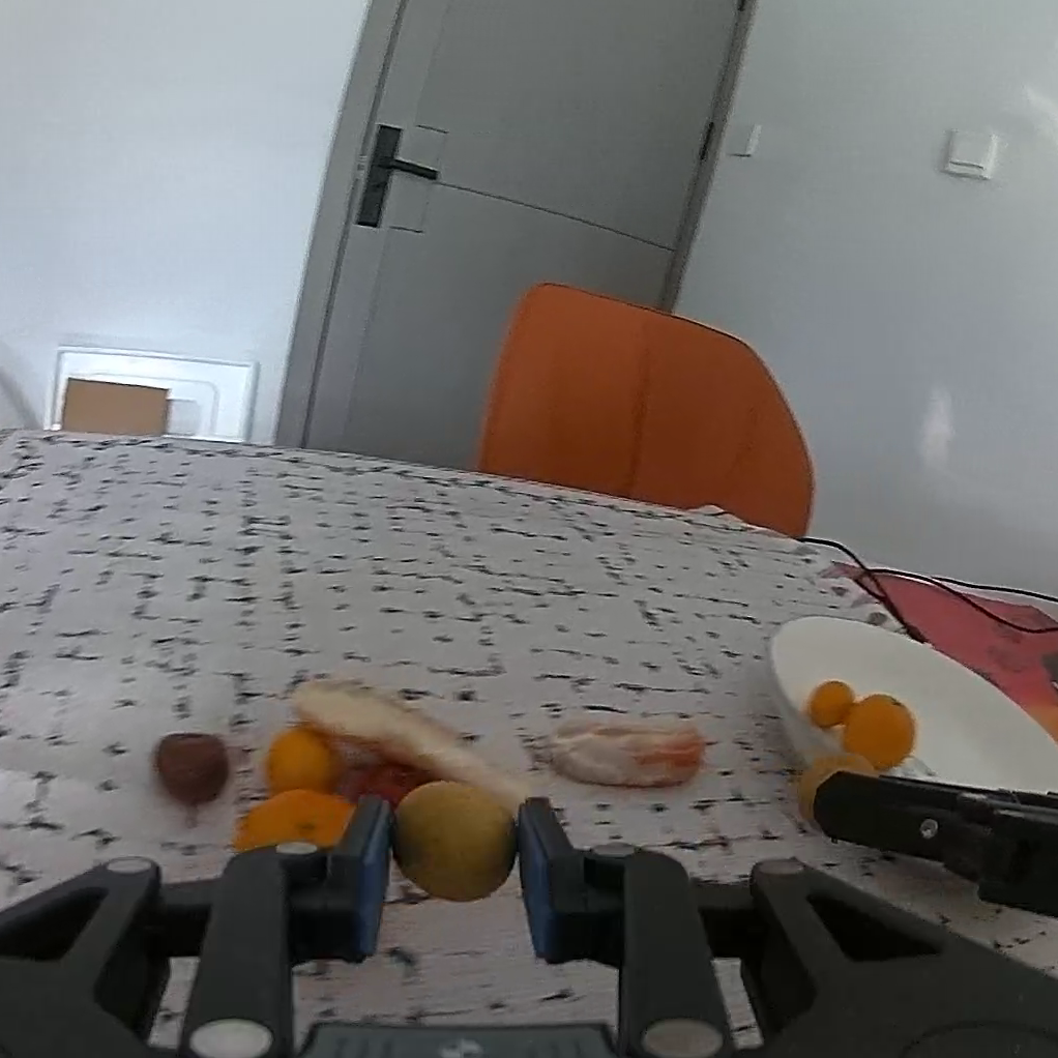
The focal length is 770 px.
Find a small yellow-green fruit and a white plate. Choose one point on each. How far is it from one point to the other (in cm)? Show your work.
Small yellow-green fruit: pixel (457, 846), depth ≈ 13.2 cm
White plate: pixel (974, 738), depth ≈ 36.7 cm
Difference in the image plane ≈ 29.6 cm
Depth difference = 36.7 - 13.2 = 23.5 cm
Distance = sqrt(difference in the image plane^2 + depth difference^2) = sqrt(29.6^2 + 23.5^2) = 37.8 cm
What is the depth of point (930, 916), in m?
0.25
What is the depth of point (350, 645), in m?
0.33
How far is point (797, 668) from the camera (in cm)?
36.3
